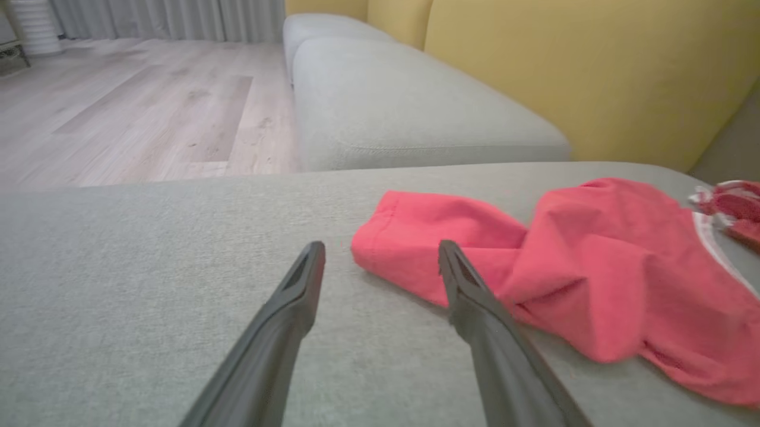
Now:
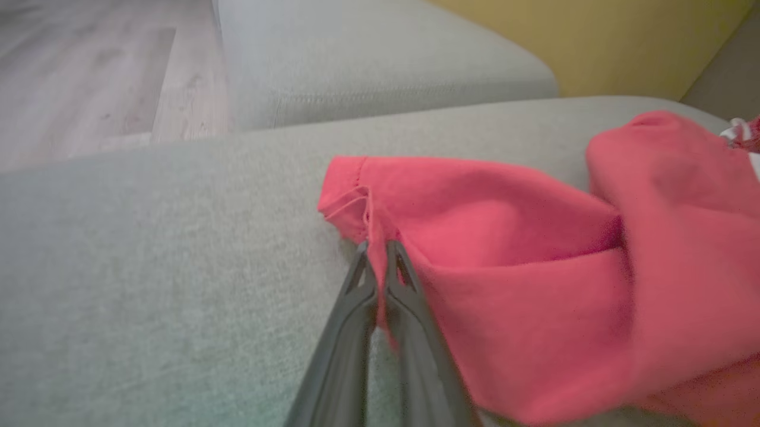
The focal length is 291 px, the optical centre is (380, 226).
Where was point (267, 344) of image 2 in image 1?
[344, 278]
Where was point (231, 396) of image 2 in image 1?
[328, 295]
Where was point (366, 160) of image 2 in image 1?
[403, 194]
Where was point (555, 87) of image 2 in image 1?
[568, 151]
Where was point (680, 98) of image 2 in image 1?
[691, 166]
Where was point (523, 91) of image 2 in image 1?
[537, 153]
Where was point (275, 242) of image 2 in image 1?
[348, 234]
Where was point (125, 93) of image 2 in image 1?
[209, 128]
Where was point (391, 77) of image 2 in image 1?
[427, 138]
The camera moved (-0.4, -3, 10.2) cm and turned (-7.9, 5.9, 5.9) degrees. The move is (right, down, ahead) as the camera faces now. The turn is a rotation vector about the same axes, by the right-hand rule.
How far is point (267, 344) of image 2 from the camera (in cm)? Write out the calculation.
Match in image 1: (344, 278)
Lens distortion: small
Without the rotation = (344, 278) rotated by (7.9, -5.9, -5.9) degrees = (317, 243)
Shift in y = 243 - 344 = -101 px
Pixels from centre = 243 - 226 = 17 px
Depth = (focal length × move down - pixels from centre × move ahead) / shift = (291 × (-3) - 17 × 10.2) / (-101) = (-873 - 173.4) / (-101) = -1046.4 / (-101) = 10.4 cm
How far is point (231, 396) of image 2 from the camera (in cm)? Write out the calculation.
Match in image 1: (328, 295)
Lens distortion: small
Without the rotation = (328, 295) rotated by (7.9, -5.9, -5.9) degrees = (303, 261)
Shift in y = 261 - 396 = -135 px
Pixels from centre = 261 - 226 = 35 px
Depth = (focal length × move down - pixels from centre × move ahead) / shift = (291 × (-3) - 35 × 10.2) / (-135) = (-873 - 357) / (-135) = -1230 / (-135) = 9.1 cm
